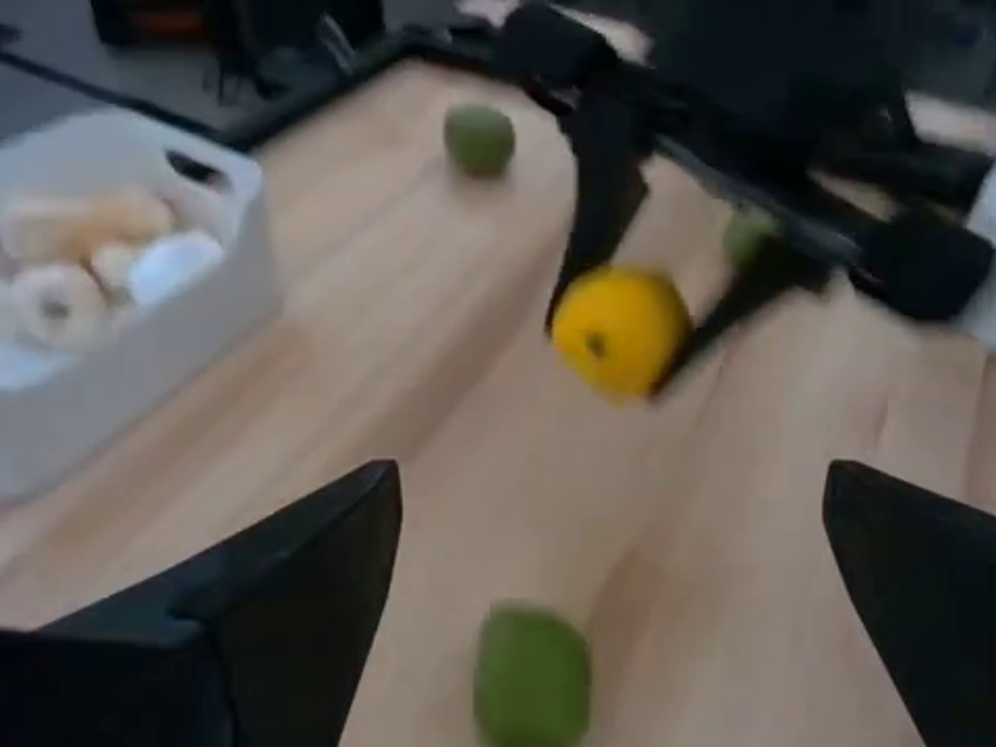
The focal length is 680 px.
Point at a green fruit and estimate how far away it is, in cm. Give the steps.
Pixel: (536, 667)
Opposite edges: (476, 676), (590, 676)
Span in the image = 590 - 476 = 114 px
Physical span ≈ 4.0 cm
Depth = focal length * physical span / span in the image = 680 * 4.0 / 114 = 23.9 cm
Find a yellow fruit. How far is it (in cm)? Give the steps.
Pixel: (623, 314)
Opposite edges: (586, 378), (652, 272)
Span in the image = sqrt((652 - 586)^2 + (378 - 272)^2) = 125 px
Physical span ≈ 4.8 cm
Depth = focal length * physical span / span in the image = 680 * 4.8 / 125 = 26.1 cm
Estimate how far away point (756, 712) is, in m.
0.260
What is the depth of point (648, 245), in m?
0.456
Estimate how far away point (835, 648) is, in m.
0.278
